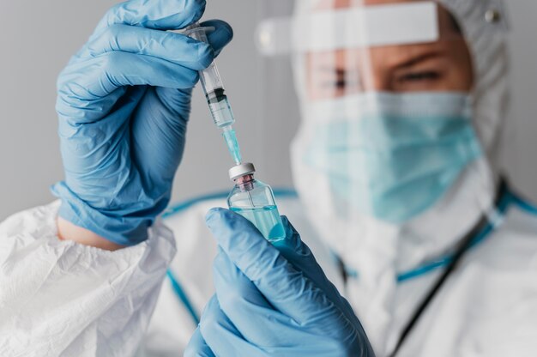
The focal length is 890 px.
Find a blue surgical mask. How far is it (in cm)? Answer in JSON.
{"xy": [393, 149], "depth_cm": 70.5}
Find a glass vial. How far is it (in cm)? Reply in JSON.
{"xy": [255, 202], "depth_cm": 45.6}
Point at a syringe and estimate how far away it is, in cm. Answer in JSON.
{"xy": [217, 98], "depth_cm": 46.0}
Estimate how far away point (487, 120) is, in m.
0.752
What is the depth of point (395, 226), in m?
0.711
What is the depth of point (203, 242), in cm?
73.2
